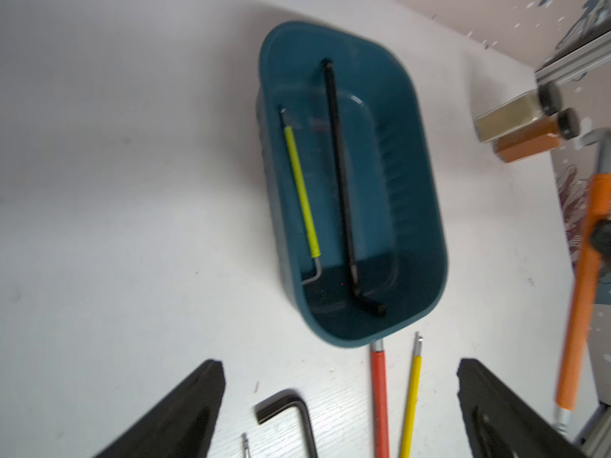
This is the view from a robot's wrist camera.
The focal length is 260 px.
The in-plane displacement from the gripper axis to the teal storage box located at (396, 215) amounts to 64 millimetres right and 40 millimetres down.
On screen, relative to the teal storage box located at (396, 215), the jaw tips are lower.
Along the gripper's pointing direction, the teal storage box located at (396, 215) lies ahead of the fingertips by 212 millimetres.
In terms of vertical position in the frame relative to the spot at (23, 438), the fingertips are further up.
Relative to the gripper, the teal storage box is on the right.
